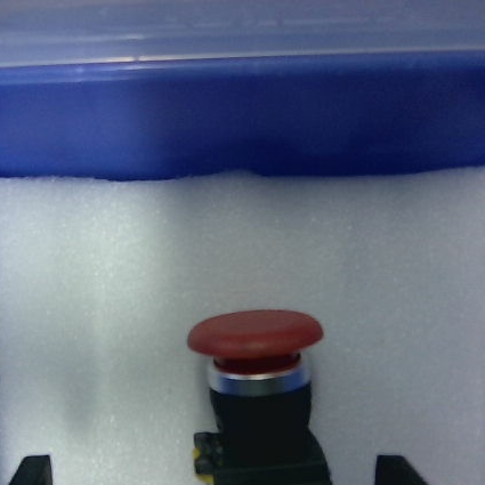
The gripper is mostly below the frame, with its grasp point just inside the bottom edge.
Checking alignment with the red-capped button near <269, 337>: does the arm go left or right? right
